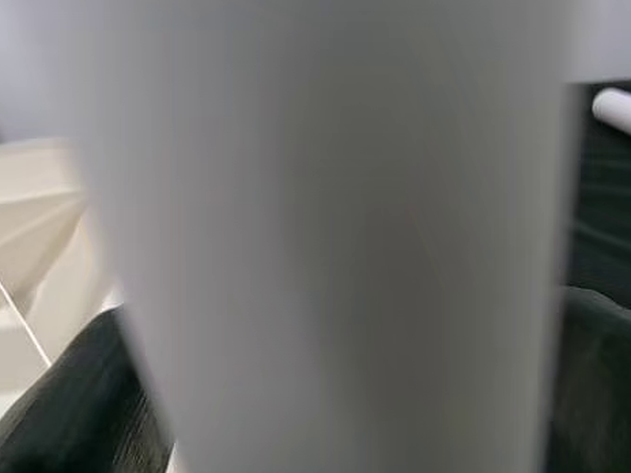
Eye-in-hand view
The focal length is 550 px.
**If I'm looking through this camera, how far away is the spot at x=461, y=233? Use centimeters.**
6.0 centimeters, roughly.

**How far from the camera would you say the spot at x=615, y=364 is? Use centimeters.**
Close to 6.7 centimeters.

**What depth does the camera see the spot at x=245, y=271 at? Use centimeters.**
I'd say 6.2 centimeters.

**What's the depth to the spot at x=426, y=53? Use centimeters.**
Looks like 5.6 centimeters.

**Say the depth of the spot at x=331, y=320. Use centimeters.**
6.1 centimeters, roughly.

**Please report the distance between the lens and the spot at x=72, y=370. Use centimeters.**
6.5 centimeters from the camera.

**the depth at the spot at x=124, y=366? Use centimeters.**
It's about 6.6 centimeters away.

